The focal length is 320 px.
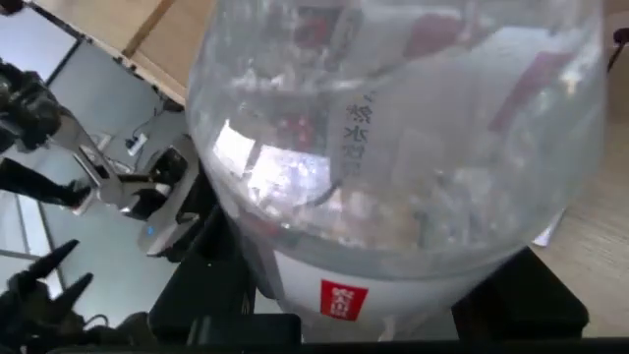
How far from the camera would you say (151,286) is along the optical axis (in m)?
1.62

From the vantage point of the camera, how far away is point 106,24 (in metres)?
0.59

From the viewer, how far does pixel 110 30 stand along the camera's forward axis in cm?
57.8

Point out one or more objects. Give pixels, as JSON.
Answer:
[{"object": "water bottle", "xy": [394, 147]}]
